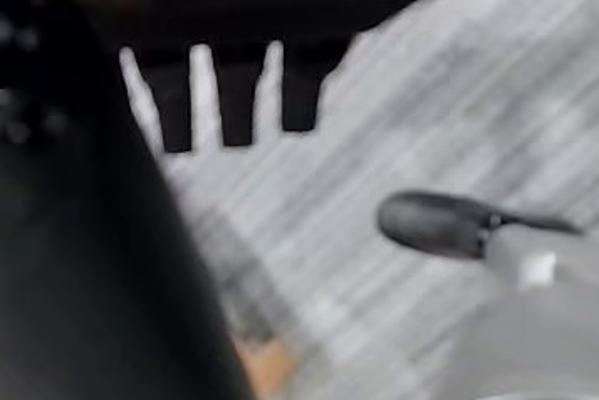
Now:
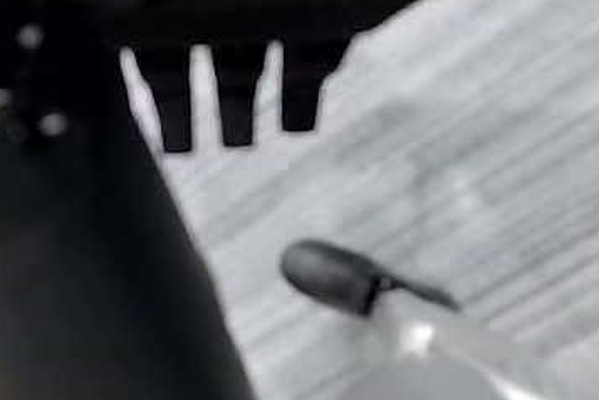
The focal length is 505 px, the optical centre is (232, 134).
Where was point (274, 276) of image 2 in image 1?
[371, 235]
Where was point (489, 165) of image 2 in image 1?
[587, 76]
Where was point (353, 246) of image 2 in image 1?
[452, 189]
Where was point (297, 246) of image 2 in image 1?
[392, 200]
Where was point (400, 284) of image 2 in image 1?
[511, 220]
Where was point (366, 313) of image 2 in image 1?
[479, 254]
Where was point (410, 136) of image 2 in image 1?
[492, 65]
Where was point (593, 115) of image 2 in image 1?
out of view
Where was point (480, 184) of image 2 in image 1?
[581, 98]
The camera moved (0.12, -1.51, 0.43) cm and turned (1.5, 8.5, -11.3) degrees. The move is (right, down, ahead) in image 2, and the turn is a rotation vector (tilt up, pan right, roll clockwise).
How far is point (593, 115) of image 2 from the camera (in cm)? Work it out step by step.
Match in image 1: out of view, so can't triangulate
Depth: about 55.7 cm
